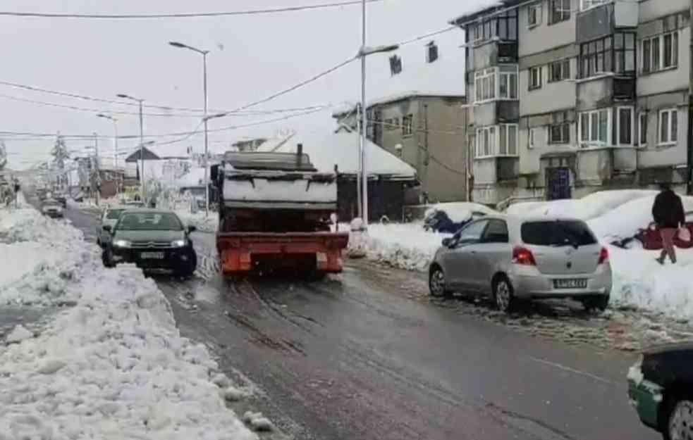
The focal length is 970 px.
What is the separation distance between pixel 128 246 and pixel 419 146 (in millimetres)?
42229

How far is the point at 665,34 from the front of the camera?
3712cm

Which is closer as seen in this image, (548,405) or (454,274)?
(548,405)

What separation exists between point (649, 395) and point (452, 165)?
56.9 meters

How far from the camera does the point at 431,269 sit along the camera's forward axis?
1761 cm

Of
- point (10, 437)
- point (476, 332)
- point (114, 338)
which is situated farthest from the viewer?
point (476, 332)

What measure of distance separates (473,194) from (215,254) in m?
24.2

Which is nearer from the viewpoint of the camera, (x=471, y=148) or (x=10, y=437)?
(x=10, y=437)

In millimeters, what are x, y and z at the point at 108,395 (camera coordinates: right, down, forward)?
(-1830, 1352, 7445)

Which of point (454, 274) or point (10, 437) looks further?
point (454, 274)

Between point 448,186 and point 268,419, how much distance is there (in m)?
55.6

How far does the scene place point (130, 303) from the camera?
42.5ft

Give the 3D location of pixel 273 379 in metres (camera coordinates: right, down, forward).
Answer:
(-0.72, 1.56, 9.46)

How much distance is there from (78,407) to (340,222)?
43.4 metres

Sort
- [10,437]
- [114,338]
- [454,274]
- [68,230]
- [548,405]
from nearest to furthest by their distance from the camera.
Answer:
[10,437], [548,405], [114,338], [454,274], [68,230]

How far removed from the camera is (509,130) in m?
47.9

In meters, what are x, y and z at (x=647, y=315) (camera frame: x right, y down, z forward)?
(4.47, 1.41, 14.34)

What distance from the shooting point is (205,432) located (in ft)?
21.1

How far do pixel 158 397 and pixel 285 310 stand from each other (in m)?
7.65

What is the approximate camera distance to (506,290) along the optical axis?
1488cm

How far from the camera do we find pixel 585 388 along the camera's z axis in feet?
29.5

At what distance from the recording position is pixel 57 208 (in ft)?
258

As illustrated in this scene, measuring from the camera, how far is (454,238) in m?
17.1
